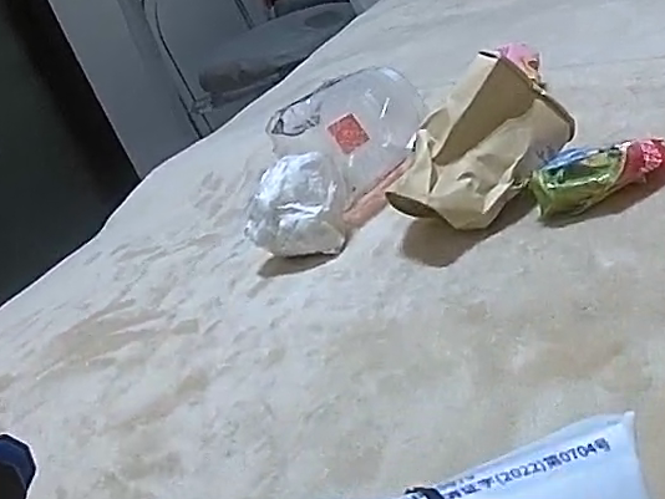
width across the brown paper bag	0.06 metres
depth at the brown paper bag	0.36 metres
depth reading for the colourful wrapper	0.34 metres
